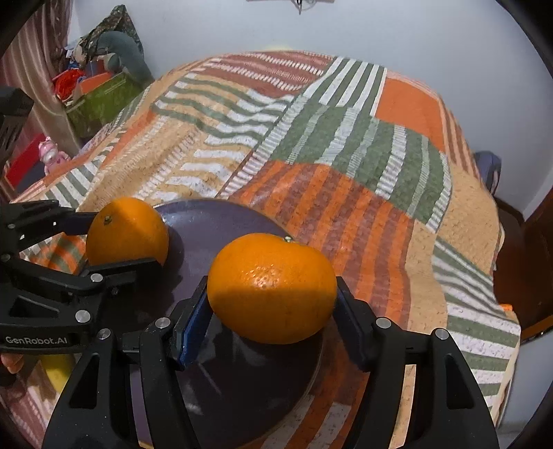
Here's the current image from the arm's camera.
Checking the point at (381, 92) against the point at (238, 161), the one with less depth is the point at (238, 161).
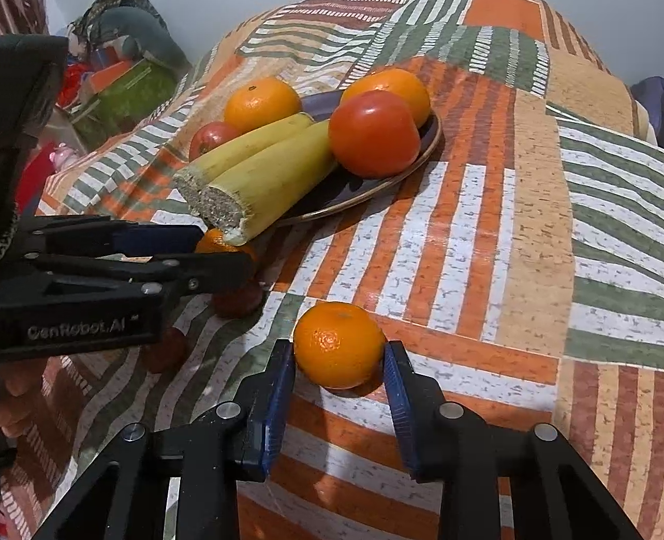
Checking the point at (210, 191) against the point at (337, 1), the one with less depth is the point at (210, 191).
